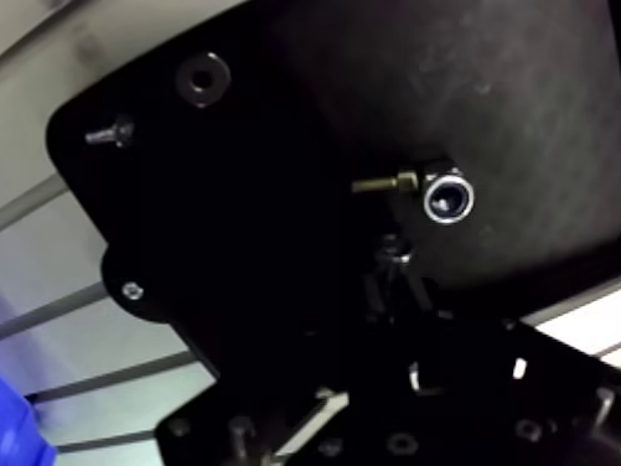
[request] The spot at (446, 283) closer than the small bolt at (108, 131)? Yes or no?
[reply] No.
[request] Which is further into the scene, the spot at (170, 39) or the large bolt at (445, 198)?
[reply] Between the spot at (170, 39) and the large bolt at (445, 198), the greater distance from the camera belongs to the large bolt at (445, 198).
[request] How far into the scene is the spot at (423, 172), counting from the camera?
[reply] Seen from the camera, the spot at (423, 172) lies at a depth of 154 mm.
